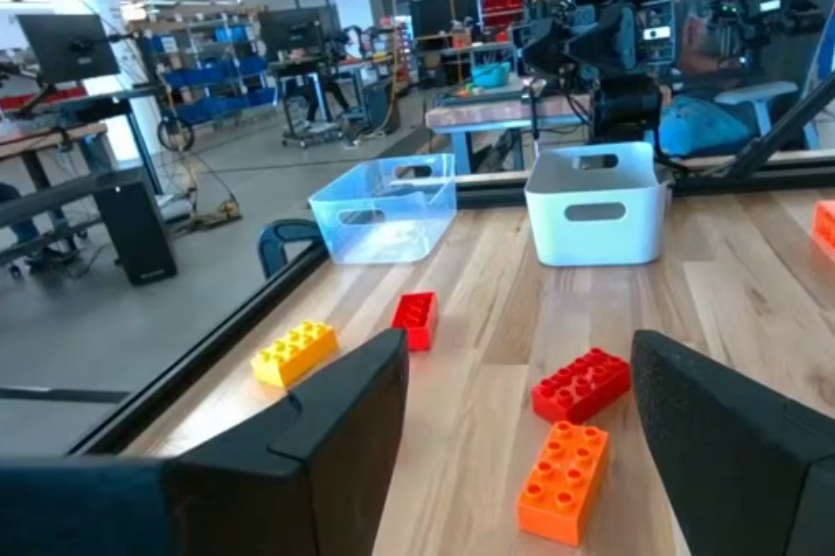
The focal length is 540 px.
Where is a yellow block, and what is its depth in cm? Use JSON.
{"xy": [299, 350], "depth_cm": 42.8}
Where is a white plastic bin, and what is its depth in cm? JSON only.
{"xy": [596, 200], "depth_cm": 50.6}
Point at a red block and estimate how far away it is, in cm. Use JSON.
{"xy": [588, 383], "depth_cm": 33.6}
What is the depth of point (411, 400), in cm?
38.3
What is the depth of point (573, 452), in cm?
29.0
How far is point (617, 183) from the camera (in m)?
0.66
